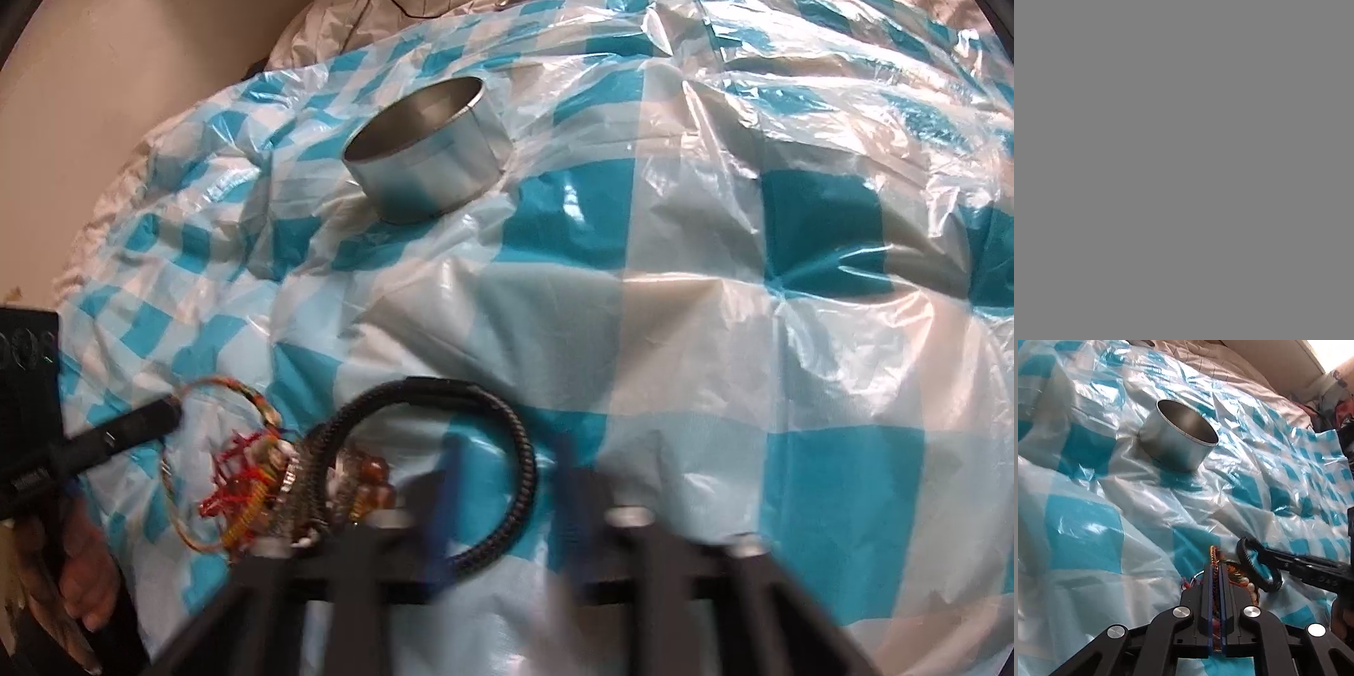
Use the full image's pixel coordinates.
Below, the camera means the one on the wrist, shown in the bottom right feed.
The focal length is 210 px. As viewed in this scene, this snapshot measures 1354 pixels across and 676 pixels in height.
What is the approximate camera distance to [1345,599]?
0.16 m

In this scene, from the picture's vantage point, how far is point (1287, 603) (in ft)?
0.69

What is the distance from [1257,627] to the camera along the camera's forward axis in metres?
0.07

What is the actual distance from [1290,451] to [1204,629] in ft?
2.40

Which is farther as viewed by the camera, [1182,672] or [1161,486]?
[1161,486]

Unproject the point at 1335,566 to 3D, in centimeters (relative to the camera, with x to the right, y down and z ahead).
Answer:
(18.7, 7.3, 20.8)

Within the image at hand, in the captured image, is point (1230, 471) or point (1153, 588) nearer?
point (1153, 588)

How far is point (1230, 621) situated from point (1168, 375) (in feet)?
1.69

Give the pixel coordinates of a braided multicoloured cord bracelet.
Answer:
(1213,550)

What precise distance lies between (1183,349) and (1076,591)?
0.79 metres

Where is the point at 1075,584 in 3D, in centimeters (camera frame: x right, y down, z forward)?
(-6.3, 4.1, 10.1)

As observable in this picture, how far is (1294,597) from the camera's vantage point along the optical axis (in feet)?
0.71

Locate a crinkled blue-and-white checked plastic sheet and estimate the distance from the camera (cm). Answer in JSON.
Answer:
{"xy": [1077, 517], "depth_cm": 12.6}

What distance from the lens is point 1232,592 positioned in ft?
0.30

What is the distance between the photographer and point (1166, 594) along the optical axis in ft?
0.47

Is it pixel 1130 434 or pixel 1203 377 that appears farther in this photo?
pixel 1203 377

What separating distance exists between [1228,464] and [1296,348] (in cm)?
120.5

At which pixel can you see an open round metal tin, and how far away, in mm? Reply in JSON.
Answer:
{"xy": [1179, 439], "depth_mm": 228}

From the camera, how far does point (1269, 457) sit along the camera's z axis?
17.65 inches

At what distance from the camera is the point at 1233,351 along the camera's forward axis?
892 mm
